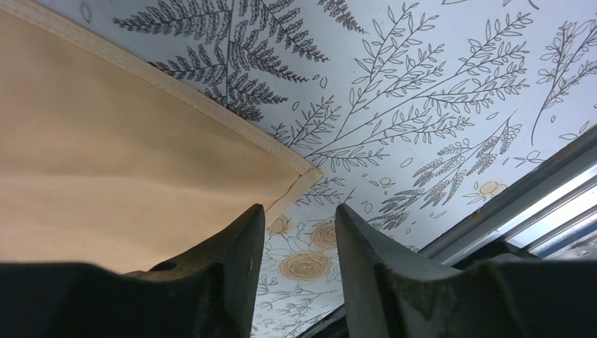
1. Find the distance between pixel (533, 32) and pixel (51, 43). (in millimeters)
197
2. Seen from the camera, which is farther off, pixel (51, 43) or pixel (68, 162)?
pixel (68, 162)
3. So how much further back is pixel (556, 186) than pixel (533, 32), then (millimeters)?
63
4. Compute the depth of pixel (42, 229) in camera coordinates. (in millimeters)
188
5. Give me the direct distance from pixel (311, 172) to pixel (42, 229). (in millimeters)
172
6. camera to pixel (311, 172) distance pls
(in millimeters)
170
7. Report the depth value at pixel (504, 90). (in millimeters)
144
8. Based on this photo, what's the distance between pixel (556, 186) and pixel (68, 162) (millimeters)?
284
